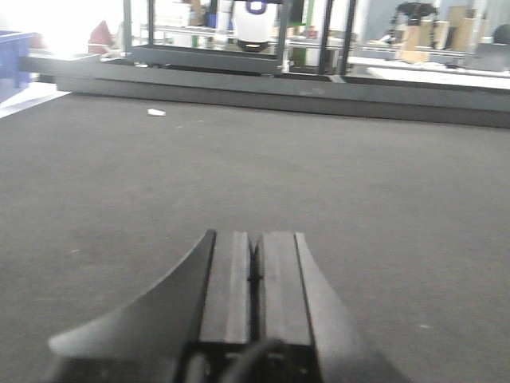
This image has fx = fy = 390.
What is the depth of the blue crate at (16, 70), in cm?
108.0
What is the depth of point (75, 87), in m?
1.02
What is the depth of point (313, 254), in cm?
39.7
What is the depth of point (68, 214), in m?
0.44
